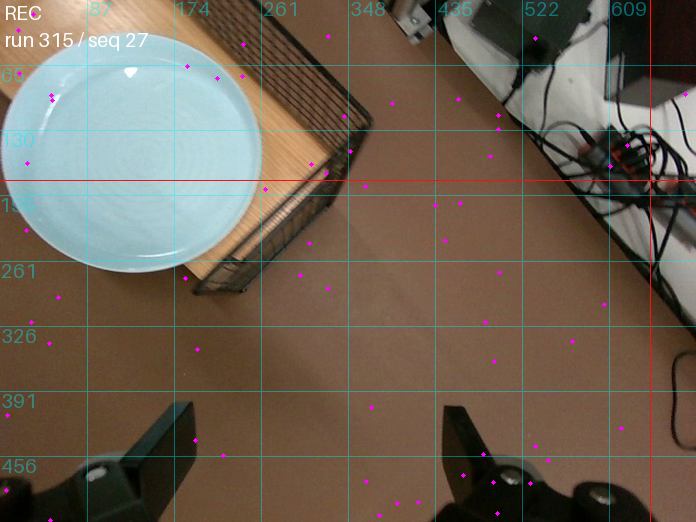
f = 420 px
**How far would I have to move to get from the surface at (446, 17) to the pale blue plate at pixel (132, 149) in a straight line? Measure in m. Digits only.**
0.444

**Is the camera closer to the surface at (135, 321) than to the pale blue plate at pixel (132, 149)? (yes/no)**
No

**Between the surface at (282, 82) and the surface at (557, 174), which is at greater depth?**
surface at (557, 174)

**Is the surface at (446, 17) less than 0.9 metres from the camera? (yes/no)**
Yes

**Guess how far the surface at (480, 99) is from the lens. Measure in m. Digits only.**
0.555

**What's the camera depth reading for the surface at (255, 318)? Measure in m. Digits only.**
0.495

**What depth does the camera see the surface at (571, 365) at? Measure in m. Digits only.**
0.547

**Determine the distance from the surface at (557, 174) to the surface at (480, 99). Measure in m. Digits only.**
0.145

